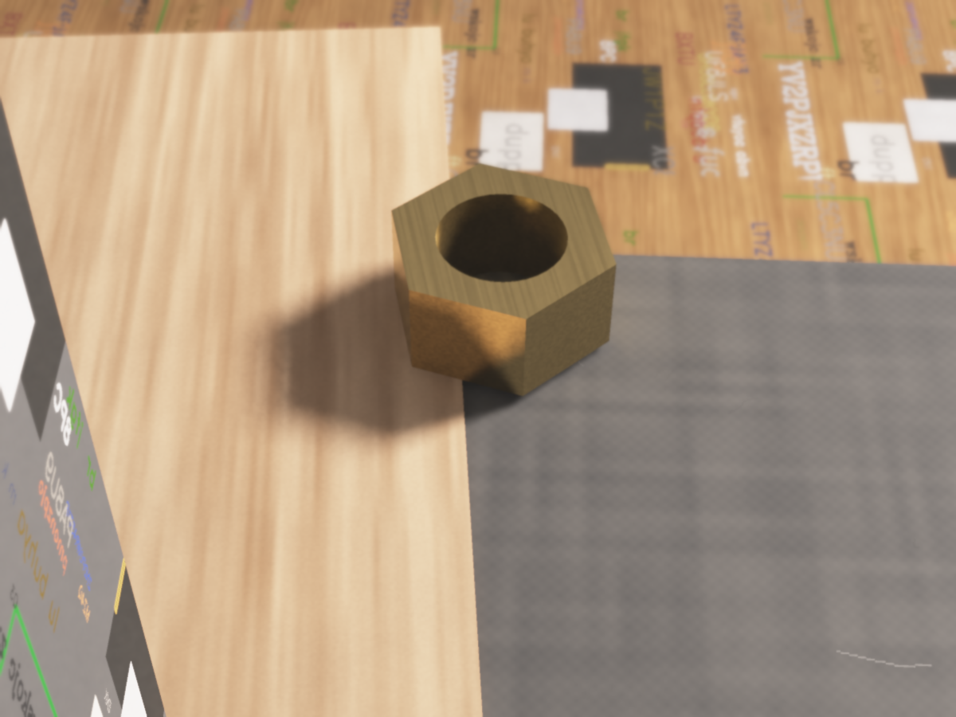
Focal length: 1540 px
The depth of the nut at (502,316) is 27.4 centimeters.
The segment joining the spot at (728,101) and the nut at (502,316) has a length of 113.3 centimeters.
The camera is separated from the spot at (401,246) by 28.6 centimeters.
The spot at (515,380) appears at a camera distance of 28.5 centimeters.
The spot at (472,592) appears at a camera distance of 25.7 centimeters.
